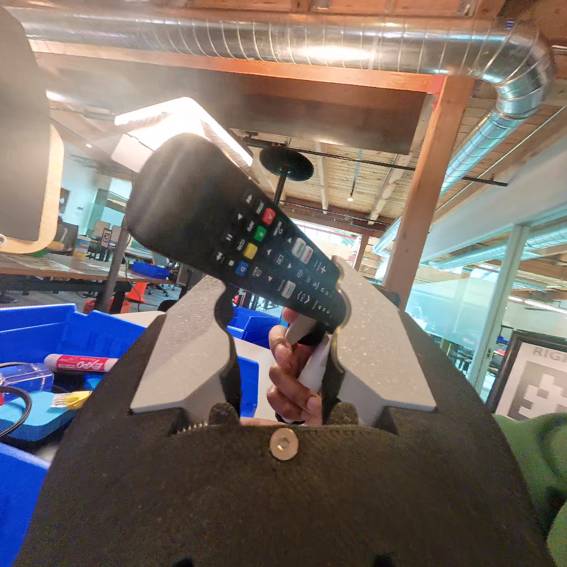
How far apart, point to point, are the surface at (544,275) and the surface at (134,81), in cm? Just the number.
656.3
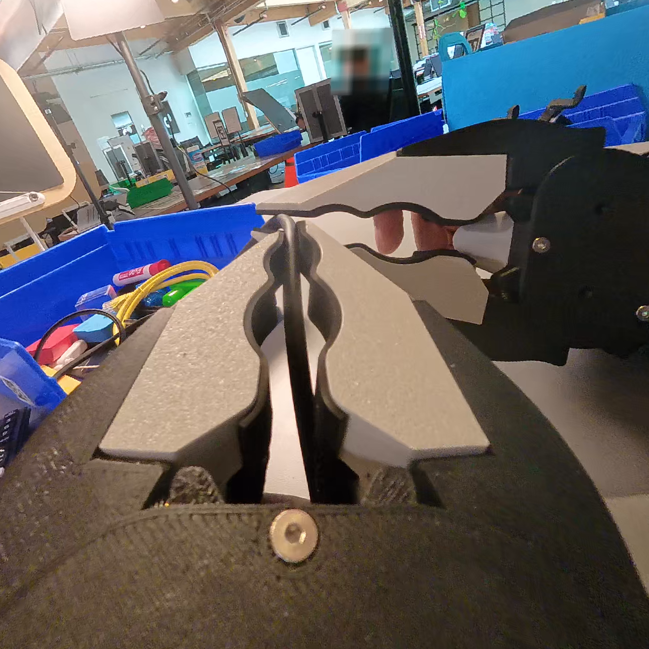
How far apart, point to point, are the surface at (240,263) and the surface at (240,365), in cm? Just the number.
3.7
